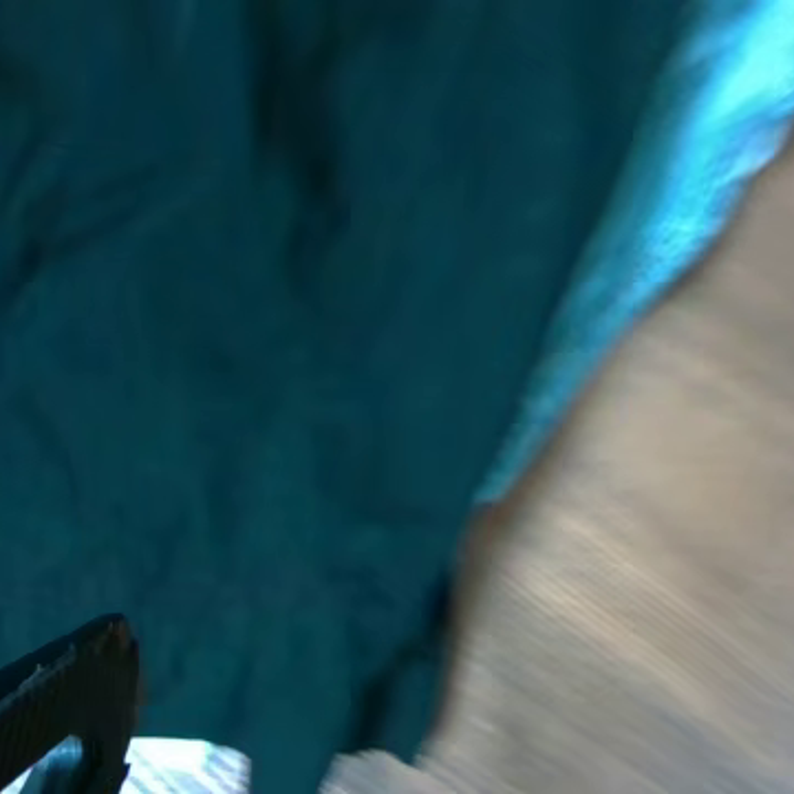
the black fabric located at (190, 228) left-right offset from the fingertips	8.7 cm to the left
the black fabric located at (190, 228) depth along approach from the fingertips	13.5 cm
